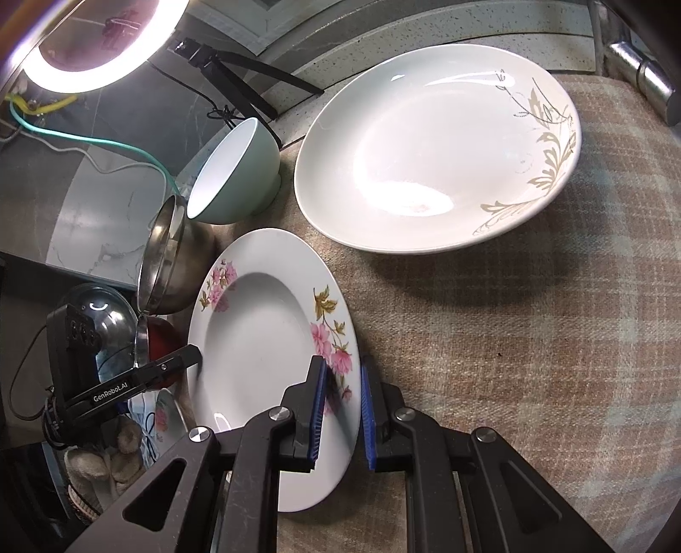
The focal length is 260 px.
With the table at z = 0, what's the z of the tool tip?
0.6 inches
